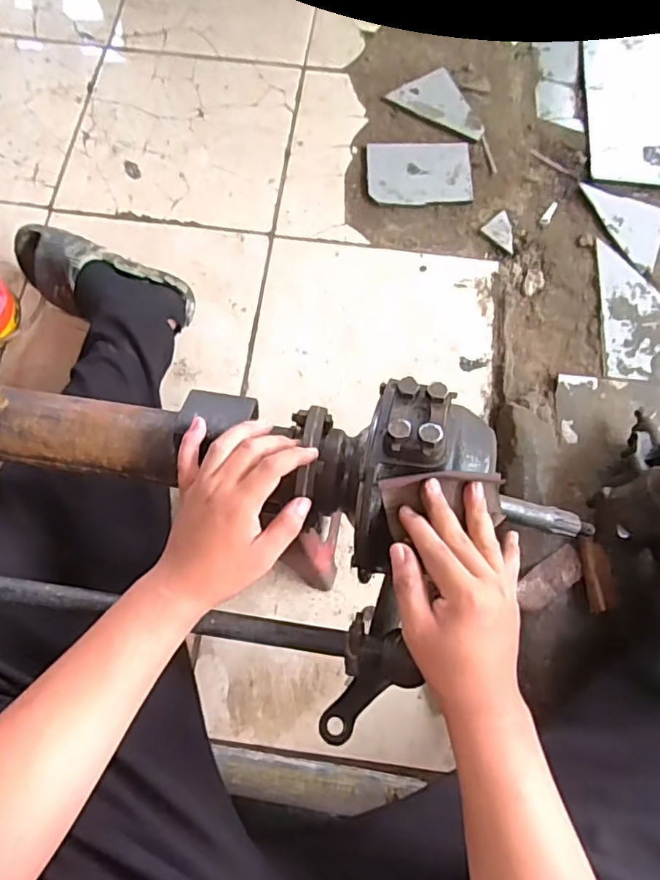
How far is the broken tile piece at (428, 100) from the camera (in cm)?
108.1
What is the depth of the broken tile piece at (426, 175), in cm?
104.1
